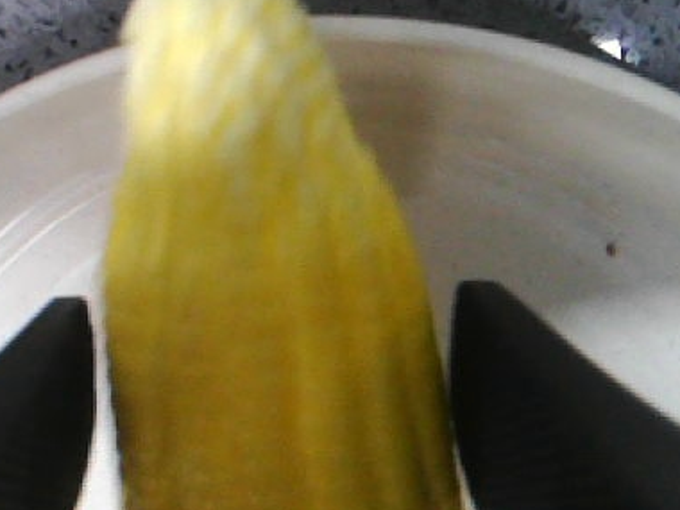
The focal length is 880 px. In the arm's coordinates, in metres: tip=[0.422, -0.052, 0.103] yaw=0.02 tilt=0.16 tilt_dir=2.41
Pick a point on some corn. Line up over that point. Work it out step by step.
Corn: pixel (278, 376)
Spot straight below the gripper: (272, 348)
Error right in the picture ≈ 0.002 m
Error up in the picture ≈ 0.006 m (as if seen from straight overhead; perspective puts the point's pixel below the landing spot)
Picture right, in the arm's axes = (cos(yaw), sin(yaw)) = (cos(0.02), sin(0.02)) = (1.000, 0.020)
Picture up, in the arm's axes = (-sin(yaw), cos(yaw)) = (-0.020, 1.000)
Move = error right * picture right + error up * picture up = 0.002 * (1.000, 0.020) + 0.006 * (-0.020, 1.000) = (0.002, 0.006) m
New position = tip + move = (0.422, -0.052) + (0.002, 0.006) = (0.424, -0.046) m
Distance to move = sqrt(0.002^2 + 0.006^2) = 0.006 m
Lined up before the move (within 0.02 m)? 0.006 < 0.02, so yes
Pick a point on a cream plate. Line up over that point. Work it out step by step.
Cream plate: pixel (555, 176)
Spot straight below the gripper: (272, 348)
Error right in the picture ≈ 0.040 m
Error up in the picture ≈ 0.019 m
Picture right, in the arm's axes = (cos(yaw), sin(yaw)) = (cos(0.02), sin(0.02)) = (1.000, 0.020)
Picture up, in the arm's axes = (-sin(yaw), cos(yaw)) = (-0.020, 1.000)
Move = error right * picture right + error up * picture up = 0.040 * (1.000, 0.020) + 0.019 * (-0.020, 1.000) = (0.040, 0.020) m
New position = tip + move = (0.422, -0.052) + (0.040, 0.020) = (0.462, -0.032) m
Distance to move = sqrt(0.040^2 + 0.020^2) = 0.045 m
Lined up before the move (within 0.02 m)? 0.045 >= 0.02, so no
